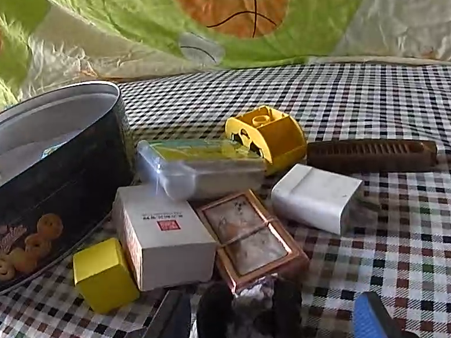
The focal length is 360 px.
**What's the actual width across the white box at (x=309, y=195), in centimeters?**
That'd be about 5.0 cm.

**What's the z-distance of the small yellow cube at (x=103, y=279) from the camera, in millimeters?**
The camera is 169 mm from the small yellow cube at (x=103, y=279).

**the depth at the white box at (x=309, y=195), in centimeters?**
Looks like 20.9 cm.

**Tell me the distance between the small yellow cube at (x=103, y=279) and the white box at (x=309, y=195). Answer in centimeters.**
The distance is about 12.5 cm.

